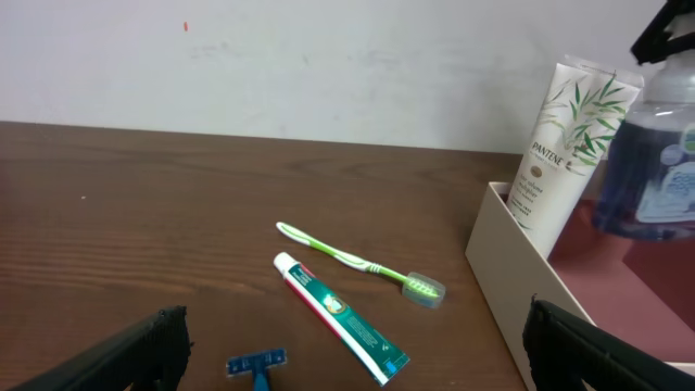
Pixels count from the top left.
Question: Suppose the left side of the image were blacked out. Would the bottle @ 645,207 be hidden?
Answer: no

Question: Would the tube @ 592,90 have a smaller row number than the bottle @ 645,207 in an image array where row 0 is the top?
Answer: yes

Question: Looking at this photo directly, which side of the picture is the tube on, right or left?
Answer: right

